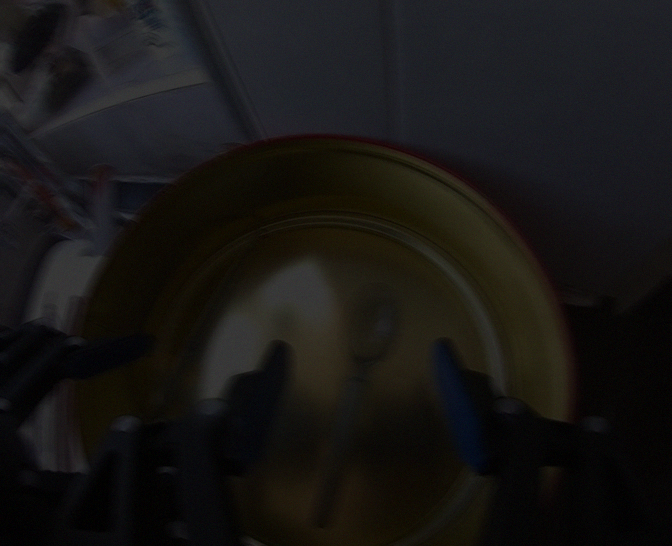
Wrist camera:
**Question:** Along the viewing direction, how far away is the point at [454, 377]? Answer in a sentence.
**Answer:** From the lens, the point at [454, 377] is about 91 mm away.

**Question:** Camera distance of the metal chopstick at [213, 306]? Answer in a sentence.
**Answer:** The camera is separated from the metal chopstick at [213, 306] by 227 mm.

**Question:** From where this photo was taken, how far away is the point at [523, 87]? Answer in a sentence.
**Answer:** The estimated depth of the point at [523, 87] from the camera is 94 mm.

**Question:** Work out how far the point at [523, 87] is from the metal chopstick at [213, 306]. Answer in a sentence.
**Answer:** A straight line from the point at [523, 87] to the metal chopstick at [213, 306] would be 239 mm long.

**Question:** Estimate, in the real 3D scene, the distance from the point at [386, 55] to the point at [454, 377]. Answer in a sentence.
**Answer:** The distance separating the point at [386, 55] and the point at [454, 377] is roughly 128 mm.

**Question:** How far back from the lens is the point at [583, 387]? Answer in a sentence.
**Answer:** Along the camera's viewing axis, the point at [583, 387] is 199 mm out.

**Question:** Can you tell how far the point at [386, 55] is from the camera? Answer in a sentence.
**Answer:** The point at [386, 55] appears at a camera distance of 106 mm.

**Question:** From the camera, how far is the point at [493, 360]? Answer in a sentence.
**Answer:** The point at [493, 360] sits 167 mm from the camera.

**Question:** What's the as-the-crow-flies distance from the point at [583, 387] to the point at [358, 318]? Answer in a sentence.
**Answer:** The distance of the point at [583, 387] from the point at [358, 318] is about 217 mm.

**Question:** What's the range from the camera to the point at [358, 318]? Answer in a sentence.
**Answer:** From the viewpoint of this photo, the point at [358, 318] is 199 mm away.

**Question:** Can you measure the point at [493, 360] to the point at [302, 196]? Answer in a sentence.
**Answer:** A straight line from the point at [493, 360] to the point at [302, 196] would be 175 mm long.

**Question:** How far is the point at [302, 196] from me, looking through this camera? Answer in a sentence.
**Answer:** Along the camera's viewing axis, the point at [302, 196] is 227 mm out.

